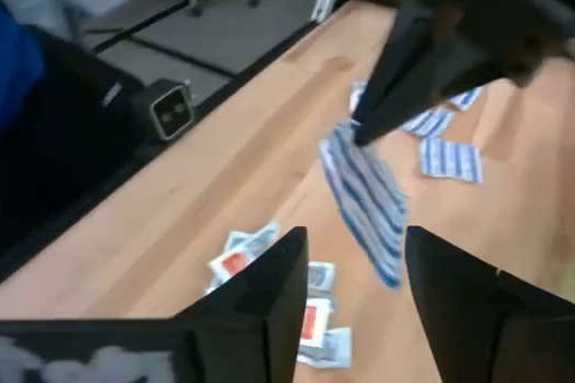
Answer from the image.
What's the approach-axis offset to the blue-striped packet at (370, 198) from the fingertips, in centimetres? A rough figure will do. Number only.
4

